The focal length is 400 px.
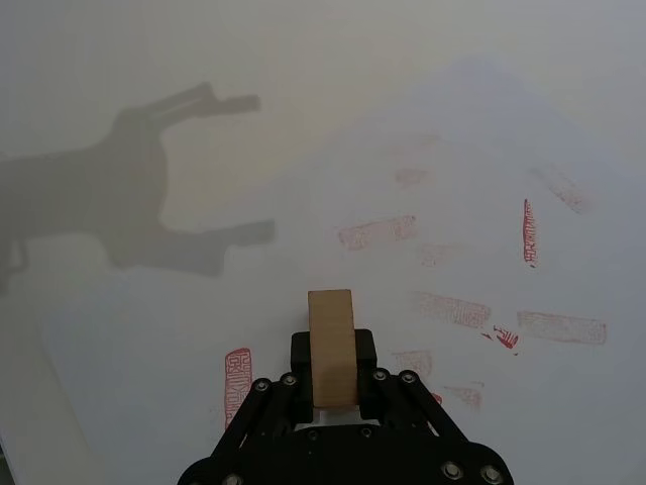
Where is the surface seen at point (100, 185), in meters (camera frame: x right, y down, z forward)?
(-0.129, -0.033, 0.228)

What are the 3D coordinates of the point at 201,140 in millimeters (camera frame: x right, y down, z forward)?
(-71, -59, 231)

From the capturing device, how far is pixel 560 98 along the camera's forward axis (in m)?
0.217

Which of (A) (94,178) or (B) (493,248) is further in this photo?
(A) (94,178)

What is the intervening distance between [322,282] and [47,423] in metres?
0.154

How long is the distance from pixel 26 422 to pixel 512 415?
0.760 feet

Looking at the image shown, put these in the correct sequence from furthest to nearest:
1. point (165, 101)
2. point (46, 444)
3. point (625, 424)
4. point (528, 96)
1. point (165, 101)
2. point (528, 96)
3. point (46, 444)
4. point (625, 424)

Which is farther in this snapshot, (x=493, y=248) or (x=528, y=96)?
(x=528, y=96)

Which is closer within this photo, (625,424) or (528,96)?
(625,424)

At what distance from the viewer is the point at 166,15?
0.869ft

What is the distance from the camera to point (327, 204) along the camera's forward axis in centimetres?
21.1

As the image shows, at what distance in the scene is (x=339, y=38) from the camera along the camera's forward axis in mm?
245

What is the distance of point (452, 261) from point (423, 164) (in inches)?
2.17

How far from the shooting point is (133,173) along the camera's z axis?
0.748 ft

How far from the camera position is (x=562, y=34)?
0.757ft

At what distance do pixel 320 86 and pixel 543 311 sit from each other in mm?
170

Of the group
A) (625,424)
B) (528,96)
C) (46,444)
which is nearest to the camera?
(625,424)

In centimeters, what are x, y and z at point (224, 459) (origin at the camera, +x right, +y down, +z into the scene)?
(-2.6, 5.8, 10.7)

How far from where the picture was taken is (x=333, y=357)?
16.0 centimetres

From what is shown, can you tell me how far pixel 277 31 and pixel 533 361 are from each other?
23.7cm

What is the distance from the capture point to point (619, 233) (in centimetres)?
19.1

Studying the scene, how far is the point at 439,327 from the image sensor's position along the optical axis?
0.186 metres

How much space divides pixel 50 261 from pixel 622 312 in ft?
0.957
